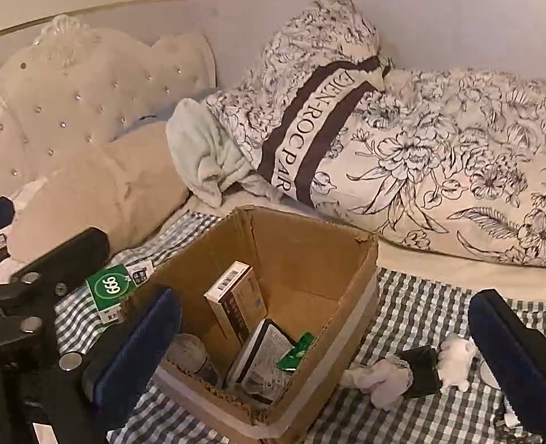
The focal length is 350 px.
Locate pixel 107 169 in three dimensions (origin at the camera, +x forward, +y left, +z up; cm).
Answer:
(78.6, 41.3, 11.8)

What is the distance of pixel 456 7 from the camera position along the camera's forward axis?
92.2cm

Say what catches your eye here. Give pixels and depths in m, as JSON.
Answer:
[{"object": "floral duvet", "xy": [523, 171], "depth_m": 0.521}, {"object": "flatter dark-edged package", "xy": [261, 353], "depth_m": 0.415}]

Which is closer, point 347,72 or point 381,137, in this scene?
point 381,137

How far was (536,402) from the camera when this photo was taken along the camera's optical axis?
0.195 feet

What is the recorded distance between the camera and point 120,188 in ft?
2.45

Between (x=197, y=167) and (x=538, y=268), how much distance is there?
77.6 cm

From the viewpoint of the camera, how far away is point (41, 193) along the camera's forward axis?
69.9cm

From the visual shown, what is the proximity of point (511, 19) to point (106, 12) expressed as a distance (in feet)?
5.47

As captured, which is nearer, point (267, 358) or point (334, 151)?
point (267, 358)

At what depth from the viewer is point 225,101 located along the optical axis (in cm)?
81.8

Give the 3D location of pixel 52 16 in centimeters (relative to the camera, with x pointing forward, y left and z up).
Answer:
(104.8, 97.4, 80.7)

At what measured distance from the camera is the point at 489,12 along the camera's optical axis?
0.86 m

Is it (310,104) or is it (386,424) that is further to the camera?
(310,104)

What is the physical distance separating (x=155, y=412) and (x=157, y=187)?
1.733 feet

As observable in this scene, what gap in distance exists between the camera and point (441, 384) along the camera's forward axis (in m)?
0.37

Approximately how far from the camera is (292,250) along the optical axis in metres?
0.53

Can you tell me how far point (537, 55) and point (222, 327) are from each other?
4.078 ft
